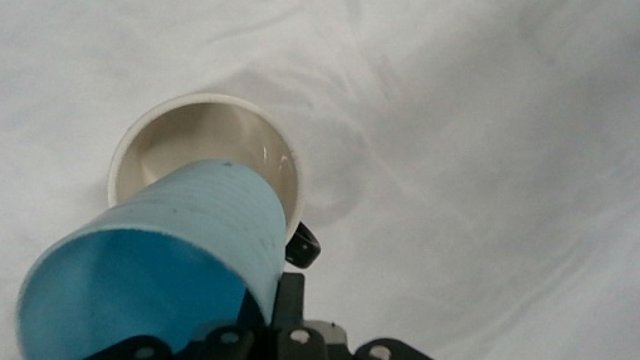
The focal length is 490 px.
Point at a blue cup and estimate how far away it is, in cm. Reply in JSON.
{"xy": [165, 266], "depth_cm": 20.1}
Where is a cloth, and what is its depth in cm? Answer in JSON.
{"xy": [430, 1], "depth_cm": 33.3}
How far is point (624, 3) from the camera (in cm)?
35.9
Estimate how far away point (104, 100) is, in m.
0.302
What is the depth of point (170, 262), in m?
0.204
